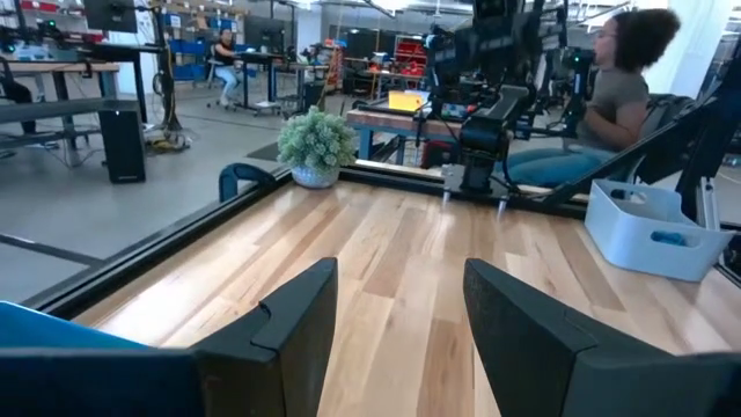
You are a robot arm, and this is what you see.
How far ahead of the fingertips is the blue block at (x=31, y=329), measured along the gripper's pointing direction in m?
0.111
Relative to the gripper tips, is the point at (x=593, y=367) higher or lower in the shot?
lower
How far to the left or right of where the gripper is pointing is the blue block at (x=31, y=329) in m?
0.240 left
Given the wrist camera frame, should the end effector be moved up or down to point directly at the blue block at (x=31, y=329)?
down
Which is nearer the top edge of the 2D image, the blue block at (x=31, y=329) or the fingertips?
the fingertips
